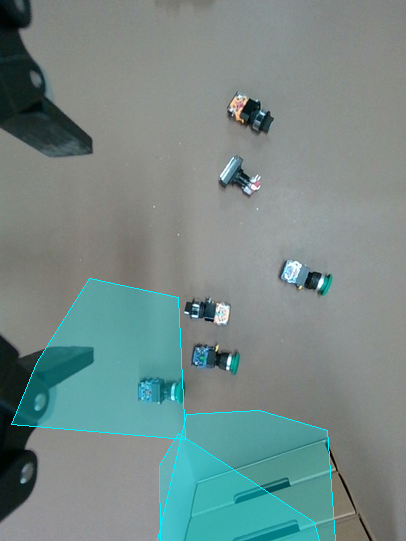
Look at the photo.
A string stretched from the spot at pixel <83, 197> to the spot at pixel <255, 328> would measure 39.8cm.
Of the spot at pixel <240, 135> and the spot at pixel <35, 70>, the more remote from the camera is the spot at pixel <240, 135>.
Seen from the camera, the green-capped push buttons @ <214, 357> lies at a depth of 56.0cm.
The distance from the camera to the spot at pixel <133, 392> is 59.9cm.
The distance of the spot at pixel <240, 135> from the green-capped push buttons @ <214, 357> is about 39.0cm.
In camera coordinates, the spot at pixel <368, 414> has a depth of 54.9cm.
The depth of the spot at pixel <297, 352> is 56.3cm.
